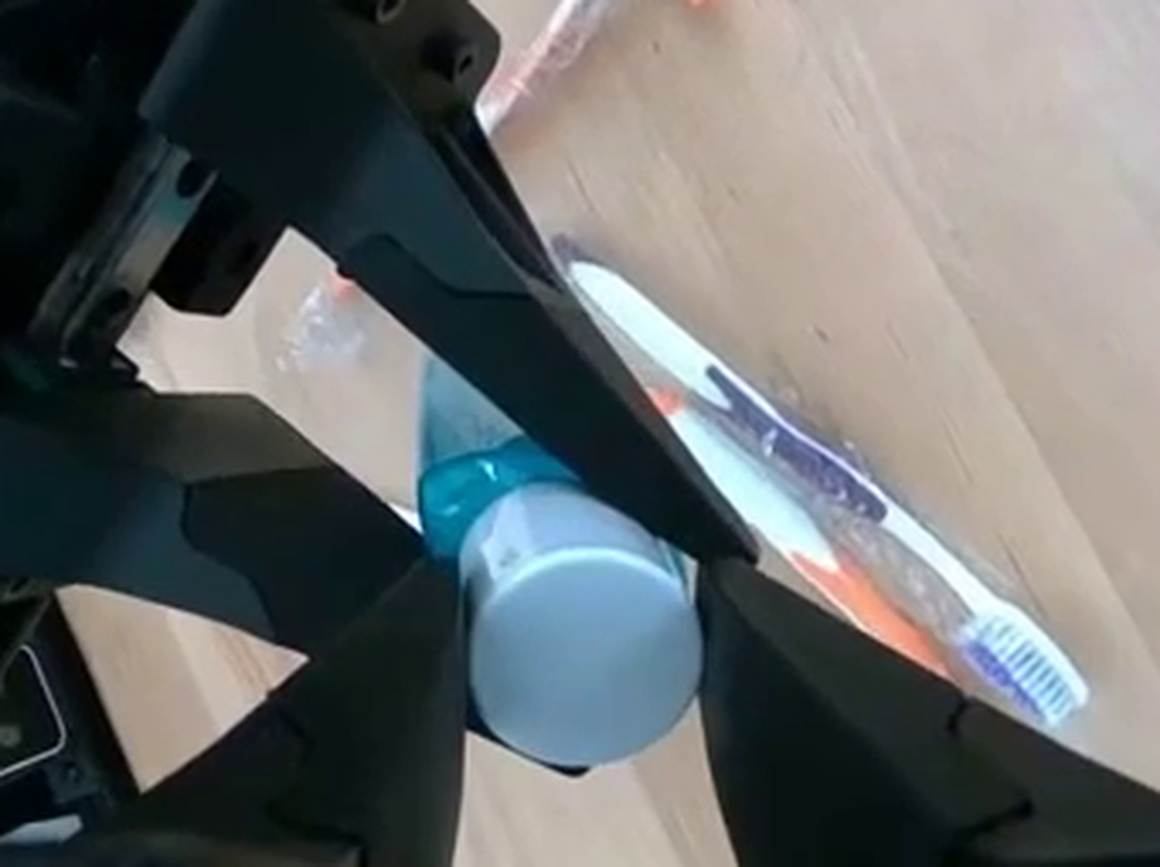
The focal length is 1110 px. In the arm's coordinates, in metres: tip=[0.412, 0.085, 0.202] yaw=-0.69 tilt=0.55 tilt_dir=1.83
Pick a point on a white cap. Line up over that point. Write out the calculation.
White cap: pixel (586, 644)
Spot straight below the gripper: (870, 457)
Offset right in the picture ≈ 0.001 m
Offset up in the picture ≈ -0.002 m
Picture right, in the arm's axes = (cos(yaw), sin(yaw)) = (cos(-0.69), sin(-0.69)) = (0.771, -0.637)
Picture up, in the arm's axes = (-sin(yaw), cos(yaw)) = (0.637, 0.771)
Move = offset right · picture right + offset up · picture up = 0.001 · (0.771, -0.637) + (-0.002) · (0.637, 0.771) = (-0.001, -0.002) m
Target = tip + move = (0.412, 0.085) + (-0.001, -0.002) = (0.411, 0.083) m
Length of the move = √((-0.001)² + (-0.002)²) = 0.002 m
Lined up already (within 0.02 m)? 0.002 < 0.02, so yes
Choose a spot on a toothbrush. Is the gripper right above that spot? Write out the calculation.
Toothbrush: pixel (995, 637)
Spot straight below the gripper: (870, 457)
Offset right in the picture ≈ 0.032 m
Offset up in the picture ≈ -0.045 m
Picture right, in the arm's axes = (cos(yaw), sin(yaw)) = (cos(-0.69), sin(-0.69)) = (0.771, -0.637)
Picture up, in the arm's axes = (-sin(yaw), cos(yaw)) = (0.637, 0.771)
Move = offset right · picture right + offset up · picture up = 0.032 · (0.771, -0.637) + (-0.045) · (0.637, 0.771) = (-0.004, -0.055) m
Target = tip + move = (0.412, 0.085) + (-0.004, -0.055) = (0.408, 0.030) m
Length of the move = √((-0.004)² + (-0.055)²) = 0.055 m
Lined up (within 0.02 m)? 0.055 ≥ 0.02, so no
